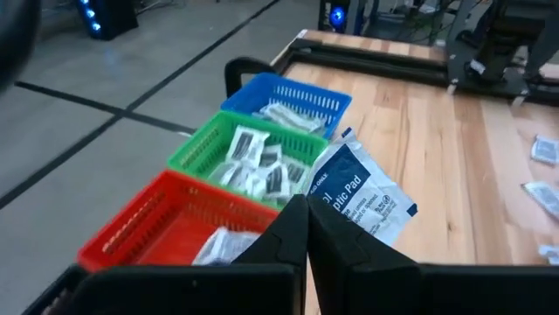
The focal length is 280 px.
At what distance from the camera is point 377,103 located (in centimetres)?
49.0

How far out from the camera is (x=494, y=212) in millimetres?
325

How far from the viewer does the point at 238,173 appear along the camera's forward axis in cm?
34.2

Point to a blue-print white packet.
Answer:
(358, 192)

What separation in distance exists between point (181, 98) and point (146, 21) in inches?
76.97

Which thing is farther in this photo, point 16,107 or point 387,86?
point 16,107

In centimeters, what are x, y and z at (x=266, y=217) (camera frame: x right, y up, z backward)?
(-1.4, -5.4, -26.6)

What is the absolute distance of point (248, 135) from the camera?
36.2cm

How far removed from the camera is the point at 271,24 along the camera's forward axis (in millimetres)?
3296

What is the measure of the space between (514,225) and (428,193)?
0.092 metres

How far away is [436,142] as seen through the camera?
0.415 meters

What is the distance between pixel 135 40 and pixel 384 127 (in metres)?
3.290

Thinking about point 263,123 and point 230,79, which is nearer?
point 263,123

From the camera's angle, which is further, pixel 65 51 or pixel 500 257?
pixel 65 51

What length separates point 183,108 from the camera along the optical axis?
2.042m

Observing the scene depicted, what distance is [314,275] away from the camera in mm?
88

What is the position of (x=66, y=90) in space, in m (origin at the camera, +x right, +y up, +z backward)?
(-1.730, 0.560, -2.256)

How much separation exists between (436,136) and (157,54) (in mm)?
2880
